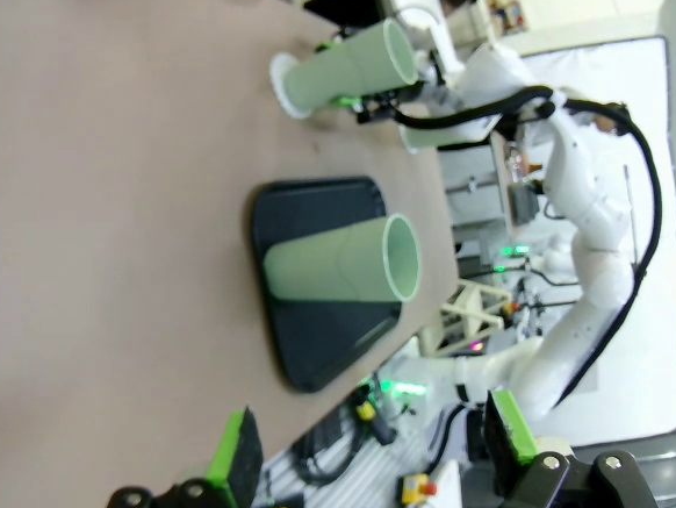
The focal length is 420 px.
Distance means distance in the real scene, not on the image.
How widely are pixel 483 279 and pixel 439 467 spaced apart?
4.770ft

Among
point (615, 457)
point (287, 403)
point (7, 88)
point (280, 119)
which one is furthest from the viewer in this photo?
point (280, 119)

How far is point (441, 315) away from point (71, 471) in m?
2.291

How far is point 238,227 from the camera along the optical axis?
0.452 metres

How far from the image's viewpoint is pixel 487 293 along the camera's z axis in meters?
2.235

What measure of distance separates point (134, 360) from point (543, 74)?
2.937 m

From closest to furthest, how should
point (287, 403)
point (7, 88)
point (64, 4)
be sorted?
point (7, 88)
point (64, 4)
point (287, 403)

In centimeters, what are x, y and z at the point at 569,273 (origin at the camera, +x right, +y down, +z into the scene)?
(125.8, 10.7, 207.2)

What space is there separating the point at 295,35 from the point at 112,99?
1.142 ft

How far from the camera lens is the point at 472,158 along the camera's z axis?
268.0cm

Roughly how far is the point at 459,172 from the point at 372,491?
2.235 m

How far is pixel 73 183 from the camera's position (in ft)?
0.961

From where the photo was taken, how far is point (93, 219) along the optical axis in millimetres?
307

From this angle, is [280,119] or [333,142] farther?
[333,142]

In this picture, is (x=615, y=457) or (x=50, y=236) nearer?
(x=615, y=457)

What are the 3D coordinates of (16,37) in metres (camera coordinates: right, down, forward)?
(-0.262, -0.176, 0.240)

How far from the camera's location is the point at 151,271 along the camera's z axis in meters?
0.353

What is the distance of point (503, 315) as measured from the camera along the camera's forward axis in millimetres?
2364

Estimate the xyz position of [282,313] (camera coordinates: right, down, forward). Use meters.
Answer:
(-0.065, 0.070, 0.496)

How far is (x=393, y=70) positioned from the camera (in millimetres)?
473

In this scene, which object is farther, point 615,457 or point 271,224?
point 271,224

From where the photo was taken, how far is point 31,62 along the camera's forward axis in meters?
0.255

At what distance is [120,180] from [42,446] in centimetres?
23.0
